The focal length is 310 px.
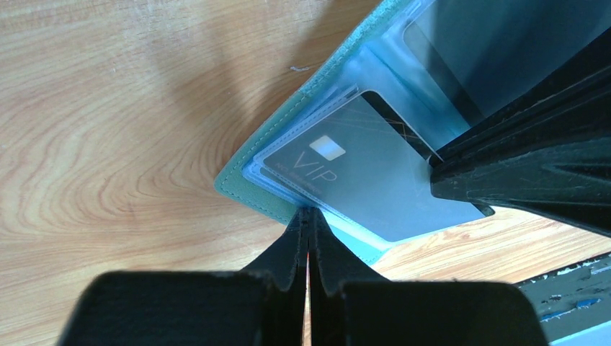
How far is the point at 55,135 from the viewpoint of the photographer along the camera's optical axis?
10.8 cm

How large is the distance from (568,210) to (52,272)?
7.94 inches

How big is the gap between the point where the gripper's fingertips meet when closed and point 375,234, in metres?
0.037

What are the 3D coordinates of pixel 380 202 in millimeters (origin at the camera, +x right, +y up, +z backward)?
(30, -11, -137)

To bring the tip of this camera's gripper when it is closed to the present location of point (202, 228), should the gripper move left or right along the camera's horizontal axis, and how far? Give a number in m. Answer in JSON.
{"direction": "left", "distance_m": 0.049}

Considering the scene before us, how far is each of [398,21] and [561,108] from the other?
58 millimetres

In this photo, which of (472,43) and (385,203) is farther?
(385,203)

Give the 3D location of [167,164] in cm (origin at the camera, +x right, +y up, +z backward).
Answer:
(-5.7, 0.5, -12.4)

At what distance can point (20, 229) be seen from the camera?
0.124 metres

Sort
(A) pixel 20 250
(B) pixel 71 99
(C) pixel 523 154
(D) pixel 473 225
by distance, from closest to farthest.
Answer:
(C) pixel 523 154 → (B) pixel 71 99 → (A) pixel 20 250 → (D) pixel 473 225

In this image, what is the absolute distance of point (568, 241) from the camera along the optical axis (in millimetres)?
229

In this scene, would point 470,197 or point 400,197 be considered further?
point 400,197

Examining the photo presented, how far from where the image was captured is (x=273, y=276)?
7.1cm

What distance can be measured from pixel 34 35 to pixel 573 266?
356mm

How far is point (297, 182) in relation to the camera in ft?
0.434

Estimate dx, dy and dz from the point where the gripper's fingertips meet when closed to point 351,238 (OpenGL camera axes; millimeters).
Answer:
(22, -15, -11)

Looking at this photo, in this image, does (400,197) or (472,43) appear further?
(400,197)

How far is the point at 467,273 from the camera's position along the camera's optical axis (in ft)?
0.720

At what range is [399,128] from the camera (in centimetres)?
10.8

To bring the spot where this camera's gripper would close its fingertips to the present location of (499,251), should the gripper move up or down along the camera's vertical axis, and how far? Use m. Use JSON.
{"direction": "down", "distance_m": 0.035}

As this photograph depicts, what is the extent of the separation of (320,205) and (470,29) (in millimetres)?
89

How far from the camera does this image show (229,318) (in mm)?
30

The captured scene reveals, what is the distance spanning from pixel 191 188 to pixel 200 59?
0.054 meters

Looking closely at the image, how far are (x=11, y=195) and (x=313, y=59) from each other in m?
0.124

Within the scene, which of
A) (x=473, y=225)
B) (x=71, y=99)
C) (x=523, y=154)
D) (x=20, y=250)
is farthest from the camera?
(x=473, y=225)

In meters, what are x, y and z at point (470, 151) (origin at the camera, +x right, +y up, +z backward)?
(0.049, 0.007, -0.095)

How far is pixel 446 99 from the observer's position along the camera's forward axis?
0.375 ft
